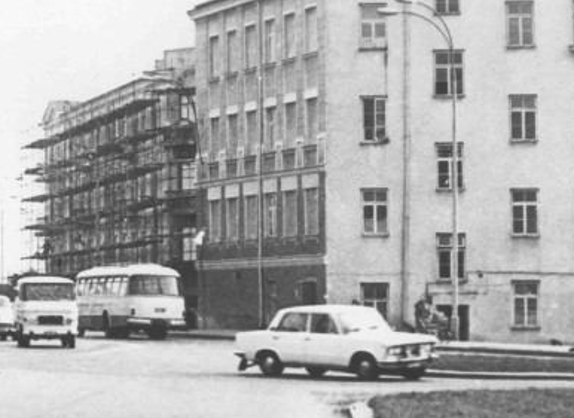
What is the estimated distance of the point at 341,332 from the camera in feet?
93.5

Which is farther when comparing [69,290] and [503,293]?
[503,293]

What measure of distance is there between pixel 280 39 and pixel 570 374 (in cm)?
3413

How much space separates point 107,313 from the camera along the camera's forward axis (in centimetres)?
5507

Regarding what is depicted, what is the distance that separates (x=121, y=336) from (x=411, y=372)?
28.8 metres

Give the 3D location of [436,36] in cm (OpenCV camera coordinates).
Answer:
(606, -703, 5788)

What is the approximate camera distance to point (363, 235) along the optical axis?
5737cm

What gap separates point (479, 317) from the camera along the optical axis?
5623 cm

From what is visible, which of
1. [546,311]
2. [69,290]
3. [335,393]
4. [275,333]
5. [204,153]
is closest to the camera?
[335,393]

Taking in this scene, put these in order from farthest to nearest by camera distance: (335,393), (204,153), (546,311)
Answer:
(204,153) > (546,311) > (335,393)

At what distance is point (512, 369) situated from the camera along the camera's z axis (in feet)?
100

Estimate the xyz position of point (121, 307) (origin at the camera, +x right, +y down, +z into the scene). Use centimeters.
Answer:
(-644, 382, 5410)

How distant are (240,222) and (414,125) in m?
10.0

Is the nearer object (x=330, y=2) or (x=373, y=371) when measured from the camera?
(x=373, y=371)

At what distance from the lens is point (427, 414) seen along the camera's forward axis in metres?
17.6

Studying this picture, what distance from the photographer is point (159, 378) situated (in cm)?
2665

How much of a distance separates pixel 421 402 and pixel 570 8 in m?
40.9

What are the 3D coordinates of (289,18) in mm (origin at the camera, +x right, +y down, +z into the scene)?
(86, -8221, 60696)

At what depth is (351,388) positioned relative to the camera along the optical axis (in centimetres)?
2530

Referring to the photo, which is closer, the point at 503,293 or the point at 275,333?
the point at 275,333

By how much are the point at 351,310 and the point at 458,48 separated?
30.9m

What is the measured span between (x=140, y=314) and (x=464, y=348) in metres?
16.6

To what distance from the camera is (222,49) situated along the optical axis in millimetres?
64952
